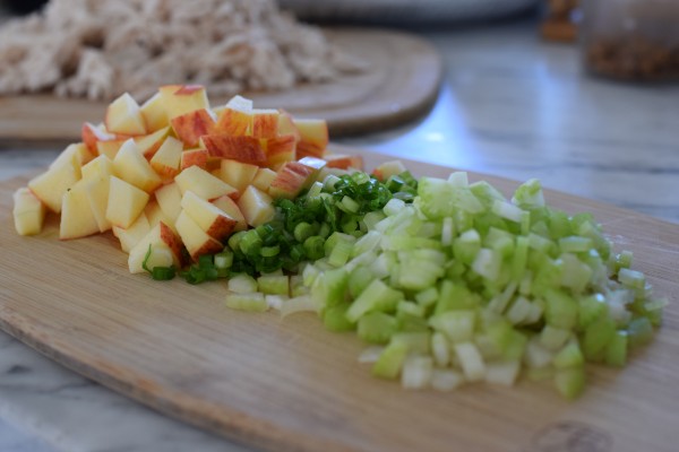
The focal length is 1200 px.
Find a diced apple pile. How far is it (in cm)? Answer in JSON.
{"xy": [177, 173], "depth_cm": 52.5}
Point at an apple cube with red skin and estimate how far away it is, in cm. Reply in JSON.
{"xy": [235, 148], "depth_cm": 51.9}
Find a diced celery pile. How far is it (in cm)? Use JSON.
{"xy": [482, 288], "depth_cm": 44.9}
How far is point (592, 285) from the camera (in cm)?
45.7
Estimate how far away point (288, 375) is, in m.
0.432
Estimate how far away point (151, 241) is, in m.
0.502
